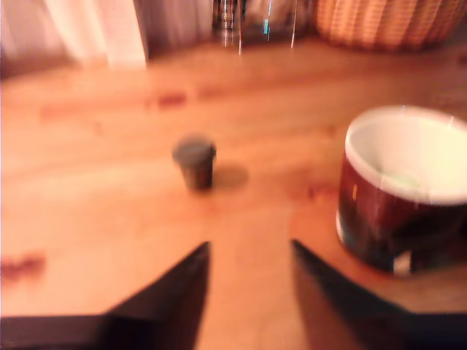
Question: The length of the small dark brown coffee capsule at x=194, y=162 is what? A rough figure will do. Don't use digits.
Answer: Five centimetres

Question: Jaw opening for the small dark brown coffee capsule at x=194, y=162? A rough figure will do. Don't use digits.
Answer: Three centimetres

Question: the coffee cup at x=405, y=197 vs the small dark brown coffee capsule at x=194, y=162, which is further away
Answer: The small dark brown coffee capsule

